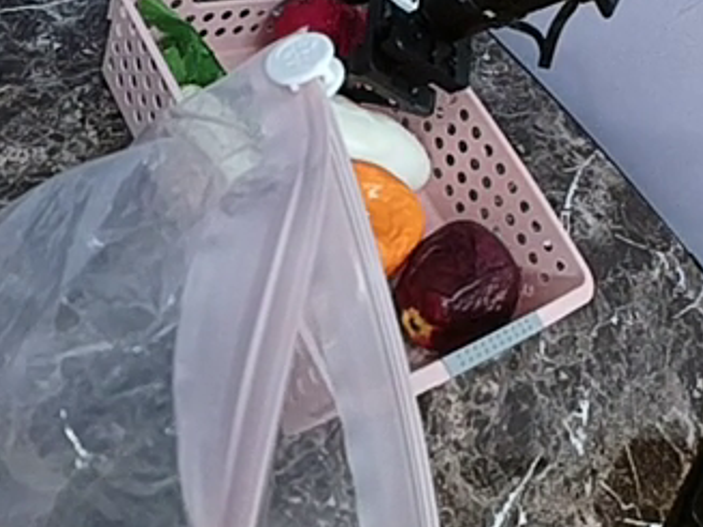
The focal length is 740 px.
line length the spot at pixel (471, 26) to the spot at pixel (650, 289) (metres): 0.324
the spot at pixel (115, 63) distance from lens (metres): 0.429
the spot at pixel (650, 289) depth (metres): 0.615
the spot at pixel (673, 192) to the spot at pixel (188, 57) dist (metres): 0.537
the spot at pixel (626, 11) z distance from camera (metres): 0.675
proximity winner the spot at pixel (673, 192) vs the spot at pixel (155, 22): spot at pixel (155, 22)
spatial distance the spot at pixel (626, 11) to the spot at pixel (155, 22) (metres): 0.478
